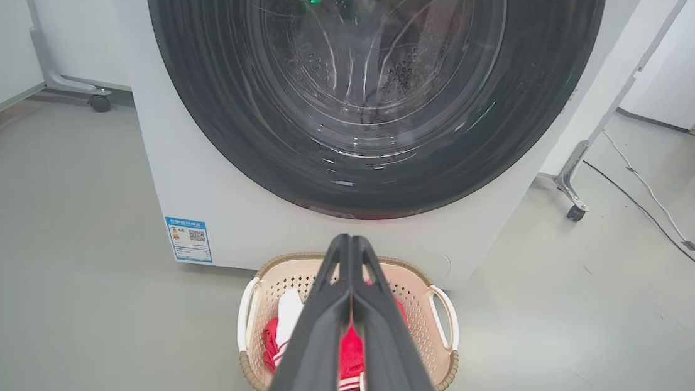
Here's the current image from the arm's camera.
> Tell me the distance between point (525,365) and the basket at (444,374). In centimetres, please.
about 26.6 centimetres
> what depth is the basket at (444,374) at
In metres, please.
about 0.372 metres
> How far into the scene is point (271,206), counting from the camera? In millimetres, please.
about 464 millimetres
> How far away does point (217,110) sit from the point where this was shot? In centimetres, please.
about 34.8 centimetres
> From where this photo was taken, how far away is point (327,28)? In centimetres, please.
about 35.7 centimetres
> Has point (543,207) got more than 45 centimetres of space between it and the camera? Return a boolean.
true
